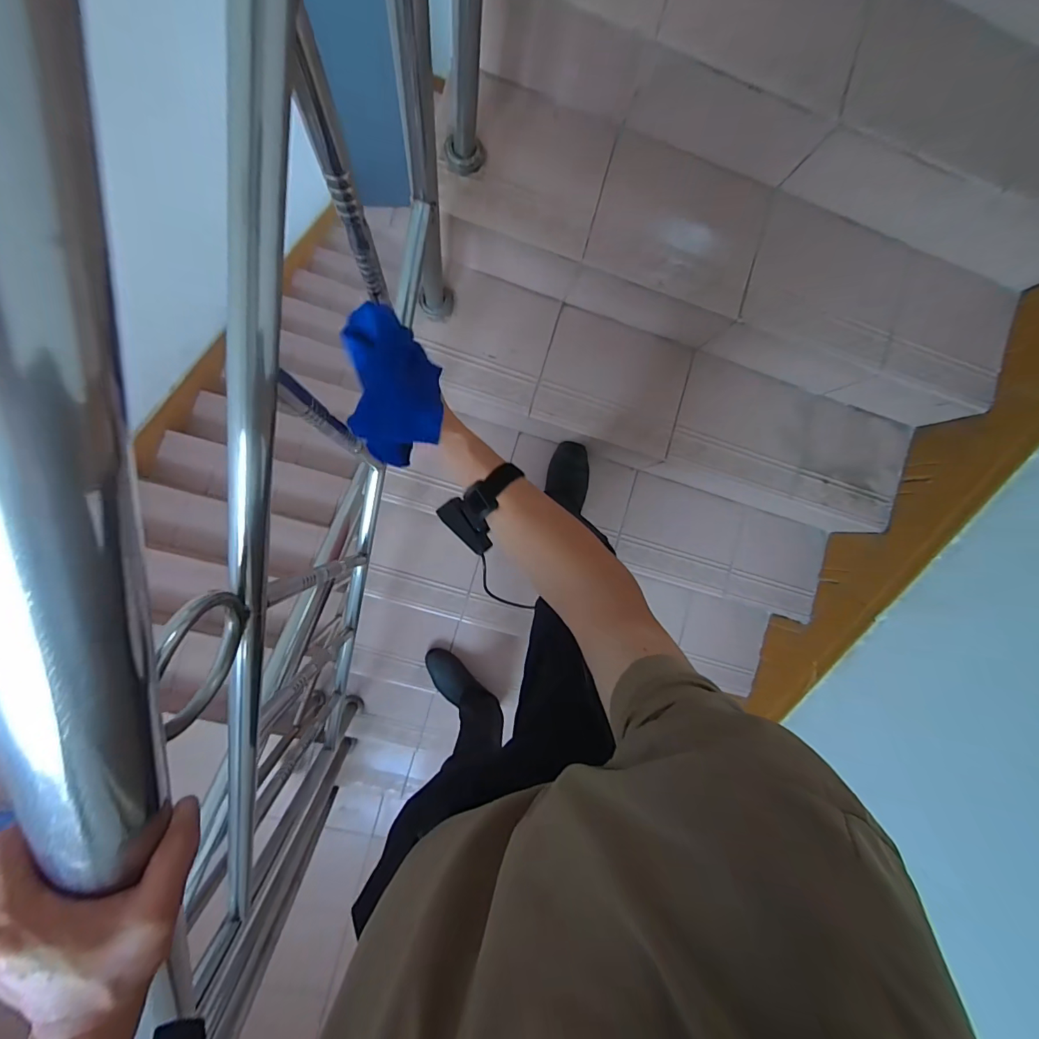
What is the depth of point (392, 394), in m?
0.45
